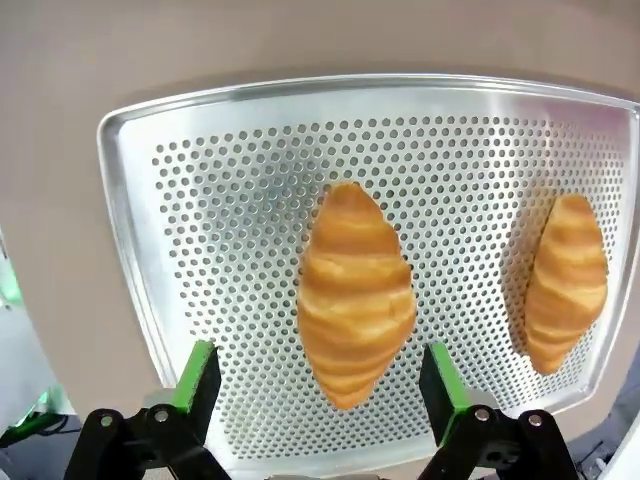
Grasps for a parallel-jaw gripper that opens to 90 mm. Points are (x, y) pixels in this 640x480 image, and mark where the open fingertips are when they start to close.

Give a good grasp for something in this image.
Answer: [[278, 312], [424, 301]]

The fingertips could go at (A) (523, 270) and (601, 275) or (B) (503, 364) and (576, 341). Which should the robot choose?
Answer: A

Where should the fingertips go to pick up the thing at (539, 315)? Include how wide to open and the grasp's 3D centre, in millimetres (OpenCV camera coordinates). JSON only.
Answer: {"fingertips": [[523, 253], [606, 244]], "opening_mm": 89, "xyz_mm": [176, 1, 214]}

